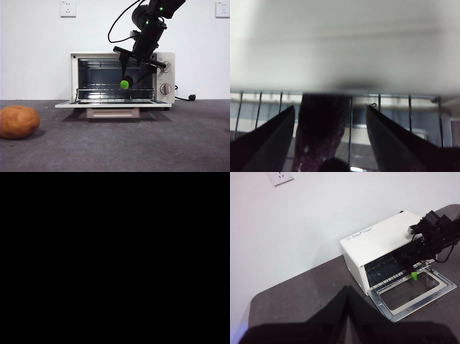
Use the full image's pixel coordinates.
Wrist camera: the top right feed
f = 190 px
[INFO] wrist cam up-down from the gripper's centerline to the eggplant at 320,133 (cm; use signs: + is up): -1
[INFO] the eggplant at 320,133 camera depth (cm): 13
